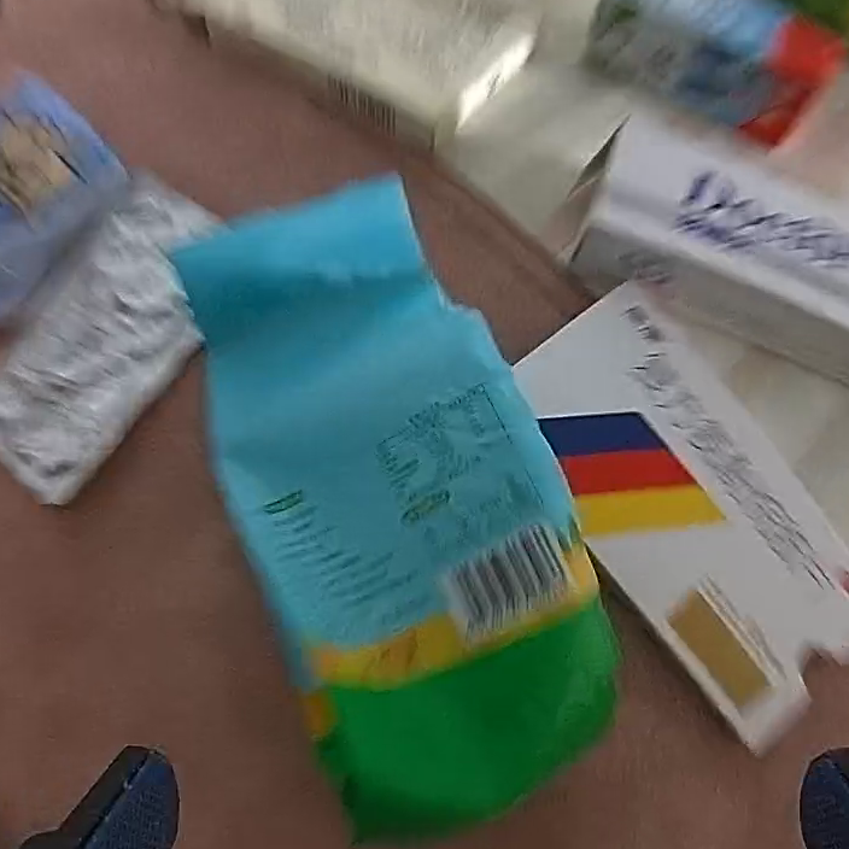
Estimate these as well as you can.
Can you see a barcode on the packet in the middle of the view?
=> Yes, near its green end.
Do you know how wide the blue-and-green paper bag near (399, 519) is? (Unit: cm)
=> ~8.9 centimeters
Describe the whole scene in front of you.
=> Several packages are spread over a brownish surface, and the image is blurry. A light blue packet with a green end is in the middle, with a silvery packet and a blue one to its left. White boxes lie to the right and along the top, one of them marked with blue, red and yellow stripes, and the dark tips of the gripper show at the bottom corners.
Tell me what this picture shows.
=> A blue, yellow and green packet lies on a brown surface, with white boxes and other packages around it.
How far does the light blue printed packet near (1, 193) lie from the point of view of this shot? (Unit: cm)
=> ~21.3 centimeters
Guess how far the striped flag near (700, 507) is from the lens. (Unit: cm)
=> ~23.0 centimeters
